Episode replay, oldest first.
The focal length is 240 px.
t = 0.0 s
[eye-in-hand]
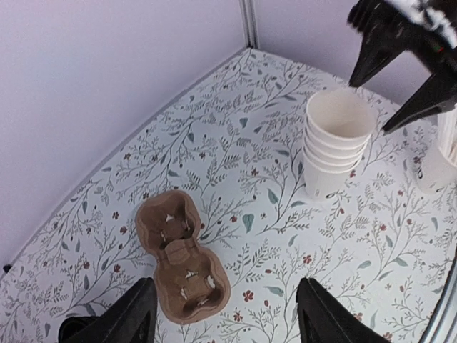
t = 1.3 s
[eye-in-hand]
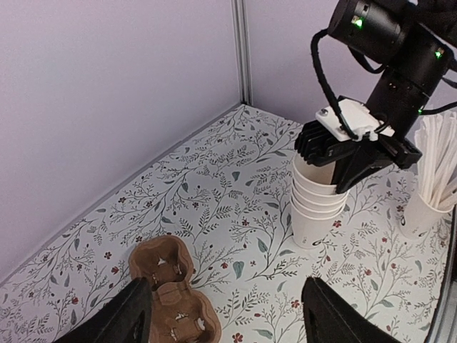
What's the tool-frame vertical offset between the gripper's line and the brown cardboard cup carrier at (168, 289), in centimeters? 22.0 down
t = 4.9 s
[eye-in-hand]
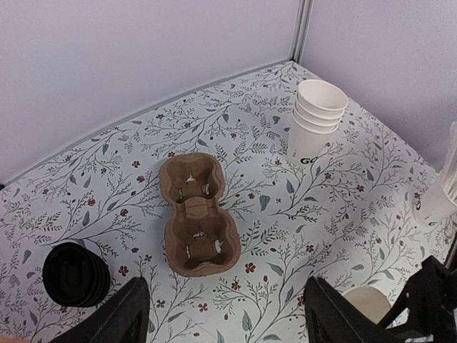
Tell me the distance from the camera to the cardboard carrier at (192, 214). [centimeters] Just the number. 35.7
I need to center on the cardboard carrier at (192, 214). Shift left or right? left
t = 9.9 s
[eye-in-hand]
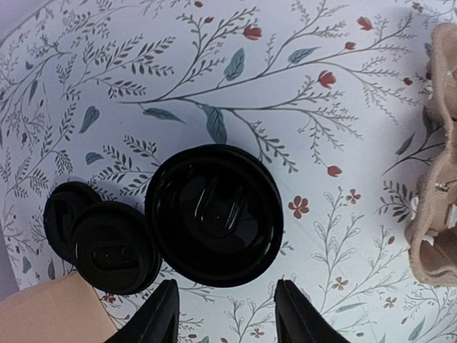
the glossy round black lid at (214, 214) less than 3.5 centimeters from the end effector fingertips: no
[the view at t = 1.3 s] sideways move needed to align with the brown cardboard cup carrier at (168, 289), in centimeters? 8.9 left
